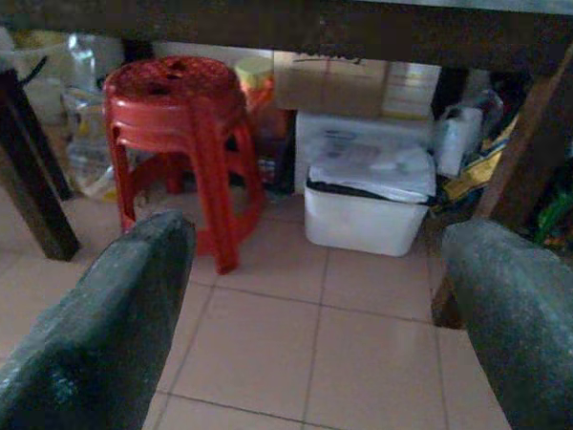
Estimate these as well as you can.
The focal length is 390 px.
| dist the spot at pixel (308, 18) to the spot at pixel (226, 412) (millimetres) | 726 |
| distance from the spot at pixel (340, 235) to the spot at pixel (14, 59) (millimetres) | 1020 |
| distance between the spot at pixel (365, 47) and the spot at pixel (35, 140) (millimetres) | 965 |
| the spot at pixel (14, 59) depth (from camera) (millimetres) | 1064 |
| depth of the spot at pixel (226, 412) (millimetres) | 781 |
